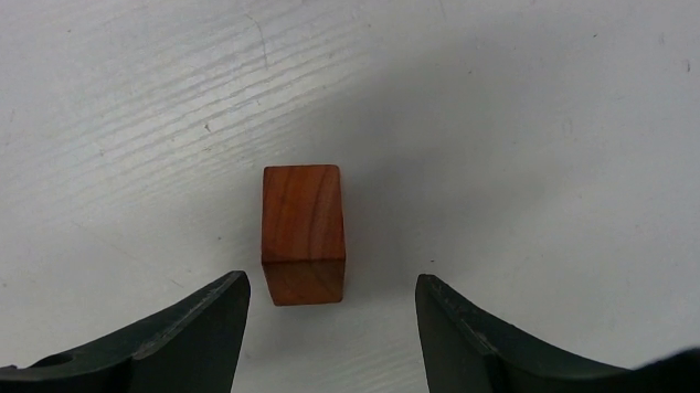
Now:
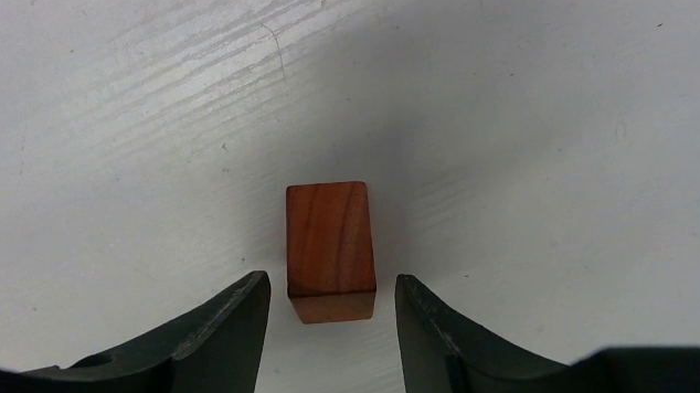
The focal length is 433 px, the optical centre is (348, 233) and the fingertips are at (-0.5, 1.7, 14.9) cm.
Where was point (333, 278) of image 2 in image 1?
[305, 247]
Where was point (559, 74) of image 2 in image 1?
[511, 74]
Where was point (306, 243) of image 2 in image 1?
[280, 216]
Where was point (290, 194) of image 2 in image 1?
[268, 174]
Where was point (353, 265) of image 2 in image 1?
[325, 236]
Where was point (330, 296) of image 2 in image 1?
[302, 263]
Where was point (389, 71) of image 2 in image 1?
[362, 64]
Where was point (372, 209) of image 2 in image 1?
[345, 189]
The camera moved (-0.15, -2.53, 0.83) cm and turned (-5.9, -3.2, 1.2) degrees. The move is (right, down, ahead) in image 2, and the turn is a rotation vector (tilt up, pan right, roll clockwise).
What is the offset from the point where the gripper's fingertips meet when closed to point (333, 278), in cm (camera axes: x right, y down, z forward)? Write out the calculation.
Match in image 1: (305, 247)
Lens distortion: small
Corrected for the turn = (305, 247) rotated by (5.9, 3.2, -1.2) degrees = (329, 203)
Parallax in y = 203 - 278 = -75 px
Pixels from centre = 203 - 233 = -30 px
Depth = (focal length * move down - pixels from centre * move ahead) / parallax = (433 * (-2.53) - (-30) * 0.83) / (-75) = (-1095.49 - (-24.9)) / (-75) = -1070.59 / (-75) = 14.3 cm
Right of the camera = (x - centre x) * depth / focal length = (333 - 348) * 14.3 / 433 = -0.5 cm
Down from the camera = (y - centre y) * depth / focal length = (278 - 233) * 14.3 / 433 = 1.5 cm
Offset = (right, down, depth) - fingertips = (-0.5, 1.5, 14.3) - (-0.5, 1.7, 14.9) = (0.0, -0.2, -0.6) cm
Between the fingers? yes
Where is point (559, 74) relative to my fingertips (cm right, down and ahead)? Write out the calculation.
Match in image 1: (511, 74)
Lens distortion: small
Corrected for the turn = (511, 74) rotated by (5.9, 3.2, -1.2) degrees = (543, 13)
Parallax in y = 13 - 74 = -61 px
Pixels from centre = 13 - 233 = -220 px
Depth = (focal length * move down - pixels from centre * move ahead) / parallax = (433 * (-2.53) - (-220) * 0.83) / (-61) = (-1095.49 - (-182.6)) / (-61) = -912.89 / (-61) = 15.0 cm
Right of the camera = (x - centre x) * depth / focal length = (559 - 348) * 15.0 / 433 = 7.3 cm
Down from the camera = (y - centre y) * depth / focal length = (74 - 233) * 15.0 / 433 = -5.5 cm
Offset = (right, down, depth) - fingertips = (7.3, -5.5, 15.0) - (-0.5, 1.7, 14.9) = (7.8, -7.2, 0.1) cm
Between the fingers? no
